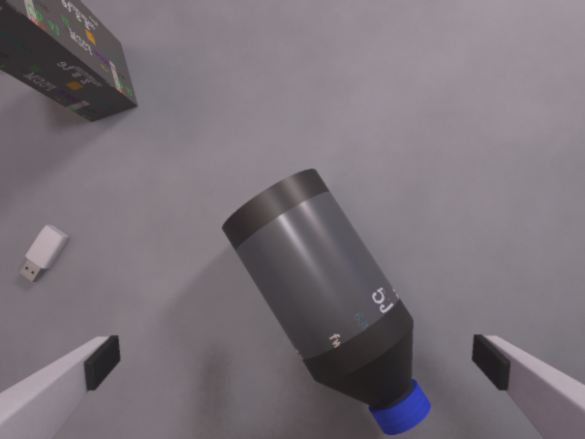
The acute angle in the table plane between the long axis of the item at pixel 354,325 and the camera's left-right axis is 58 degrees.
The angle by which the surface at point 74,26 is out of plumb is 0 degrees.
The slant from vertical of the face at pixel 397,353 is 45 degrees.
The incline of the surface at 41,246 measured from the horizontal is 0 degrees.
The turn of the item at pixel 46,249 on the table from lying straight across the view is 57 degrees.
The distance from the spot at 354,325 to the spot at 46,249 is 21.0 cm.
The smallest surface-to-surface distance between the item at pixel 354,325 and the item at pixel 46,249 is 11.8 cm.
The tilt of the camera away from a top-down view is 7 degrees.
